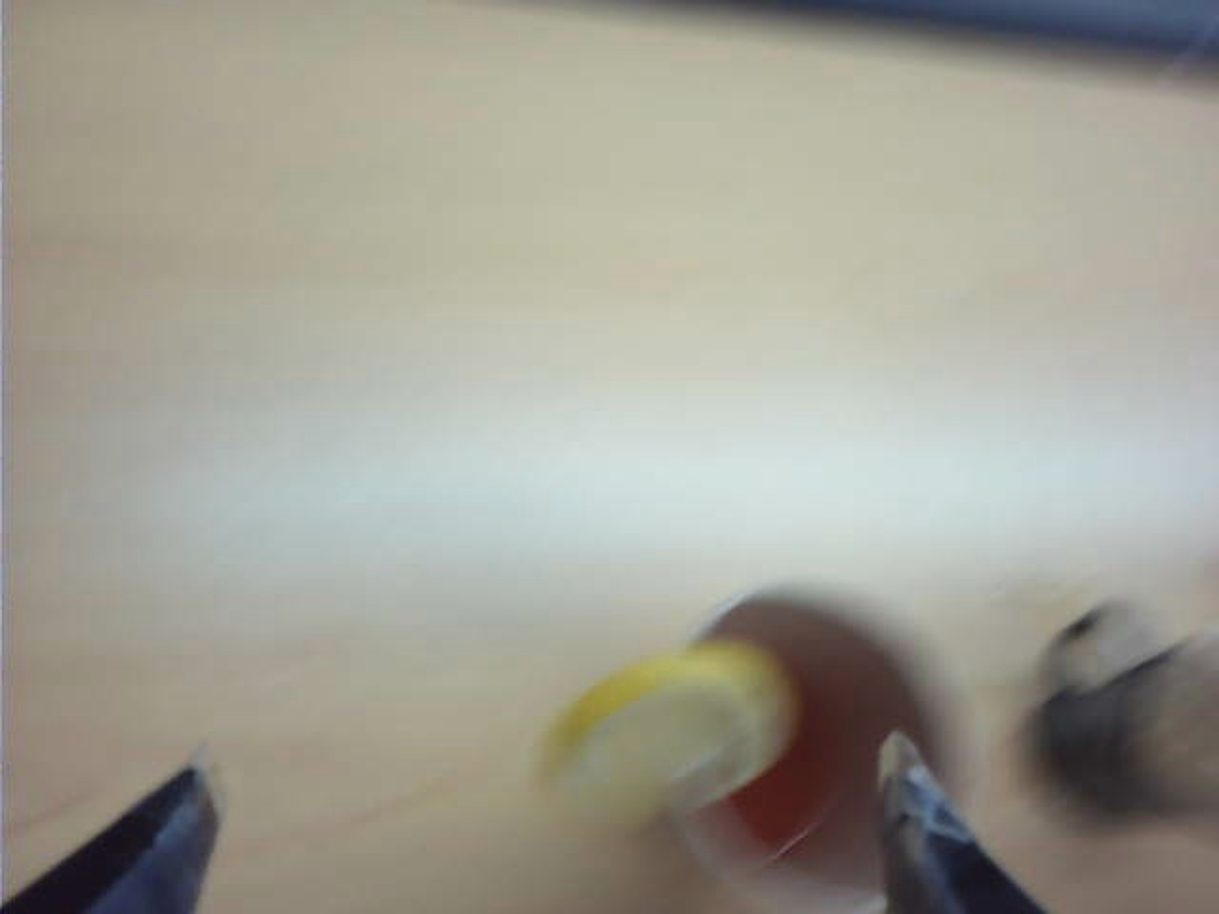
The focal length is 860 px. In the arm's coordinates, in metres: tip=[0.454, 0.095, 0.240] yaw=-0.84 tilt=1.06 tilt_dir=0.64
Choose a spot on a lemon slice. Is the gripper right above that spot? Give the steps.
Lemon slice: at (665, 726)
Where the gripper would land: below the picture
Offset right in the picture ≈ 0.032 m
Offset up in the picture ≈ 0.030 m
Picture right, in the arm's axes = (cos(yaw), sin(yaw)) = (cos(-0.84), sin(-0.84)) = (0.667, -0.745)
Picture up, in the arm's axes = (-sin(yaw), cos(yaw)) = (0.745, 0.667)
Move = offset right × picture right + offset up × picture up = 0.032 × (0.667, -0.745) + 0.030 × (0.745, 0.667) = (0.044, -0.004) m
New position = tip + move = (0.454, 0.095) + (0.044, -0.004) = (0.498, 0.091) m
Distance to move = √(0.044² + (-0.004)²) = 0.044 m
Lined up (within 0.02 m)? 0.044 ≥ 0.02, so no
